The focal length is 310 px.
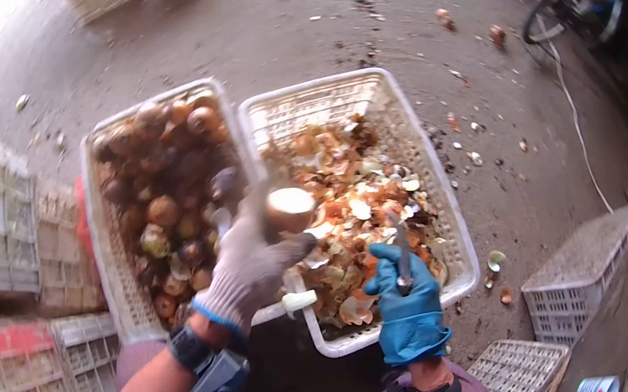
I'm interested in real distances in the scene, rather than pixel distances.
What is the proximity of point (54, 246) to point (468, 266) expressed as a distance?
912mm

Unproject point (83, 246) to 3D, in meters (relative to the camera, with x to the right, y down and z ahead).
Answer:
(-0.620, 0.128, 0.661)

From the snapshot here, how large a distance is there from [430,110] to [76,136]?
4.023ft

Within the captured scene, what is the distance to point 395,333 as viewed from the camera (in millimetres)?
296

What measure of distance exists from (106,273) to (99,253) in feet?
0.14

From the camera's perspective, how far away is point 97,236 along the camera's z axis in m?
0.50

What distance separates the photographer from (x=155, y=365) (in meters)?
0.25

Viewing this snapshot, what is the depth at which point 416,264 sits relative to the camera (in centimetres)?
32.6

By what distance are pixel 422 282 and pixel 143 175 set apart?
2.004ft

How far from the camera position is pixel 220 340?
28.1 centimetres

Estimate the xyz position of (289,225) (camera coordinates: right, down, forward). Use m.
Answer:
(-0.027, 0.033, 0.341)

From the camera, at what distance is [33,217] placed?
47.1 centimetres

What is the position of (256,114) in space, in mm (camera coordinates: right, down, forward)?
(-122, -179, 650)

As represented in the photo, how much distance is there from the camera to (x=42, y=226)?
0.50 m

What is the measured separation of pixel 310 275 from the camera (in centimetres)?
52.9

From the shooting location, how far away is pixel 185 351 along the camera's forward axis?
258 mm

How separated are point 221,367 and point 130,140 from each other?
49.7 centimetres

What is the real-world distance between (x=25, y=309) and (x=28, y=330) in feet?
0.17
